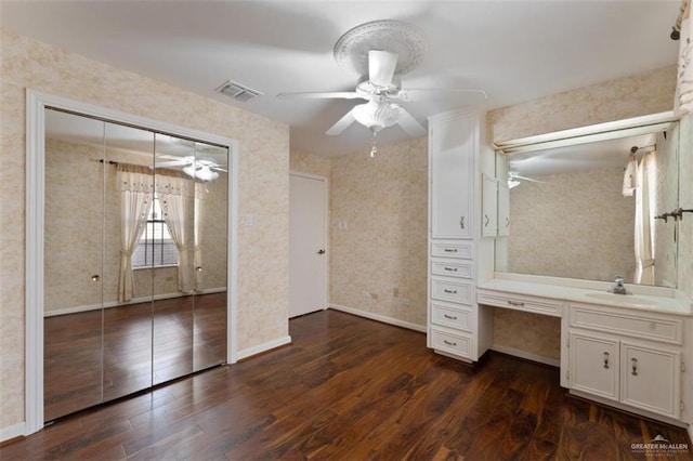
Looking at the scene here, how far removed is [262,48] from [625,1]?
78.2 inches

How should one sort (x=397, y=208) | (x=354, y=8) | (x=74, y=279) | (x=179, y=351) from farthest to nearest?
(x=397, y=208)
(x=179, y=351)
(x=74, y=279)
(x=354, y=8)

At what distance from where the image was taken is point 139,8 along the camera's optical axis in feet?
5.12

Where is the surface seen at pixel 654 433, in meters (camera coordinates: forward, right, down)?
(1.86, 1.94, 1.28)

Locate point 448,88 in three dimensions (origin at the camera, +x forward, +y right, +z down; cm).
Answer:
(236, 82, -114)

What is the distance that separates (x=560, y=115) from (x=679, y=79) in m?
1.24

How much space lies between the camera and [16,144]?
5.81 ft

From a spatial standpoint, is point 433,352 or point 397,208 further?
point 397,208

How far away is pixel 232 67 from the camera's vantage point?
213 centimetres

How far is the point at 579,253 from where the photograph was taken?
2658 millimetres

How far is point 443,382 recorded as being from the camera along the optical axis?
2467mm

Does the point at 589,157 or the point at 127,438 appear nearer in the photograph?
the point at 127,438

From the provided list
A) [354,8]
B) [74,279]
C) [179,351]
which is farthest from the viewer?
[179,351]

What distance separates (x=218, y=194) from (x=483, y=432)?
275 cm

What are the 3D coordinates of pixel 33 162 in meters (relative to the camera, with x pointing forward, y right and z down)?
(1.81, -1.93, -0.42)

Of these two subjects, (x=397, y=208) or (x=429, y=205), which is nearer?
(x=429, y=205)

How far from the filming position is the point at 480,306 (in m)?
2.78

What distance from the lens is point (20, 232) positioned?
1.79 meters

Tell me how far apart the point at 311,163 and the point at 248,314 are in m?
2.43

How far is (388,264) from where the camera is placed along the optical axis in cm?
404

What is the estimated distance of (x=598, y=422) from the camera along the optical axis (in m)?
1.96

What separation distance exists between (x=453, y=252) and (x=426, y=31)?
191 centimetres

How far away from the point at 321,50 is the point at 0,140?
6.46 feet
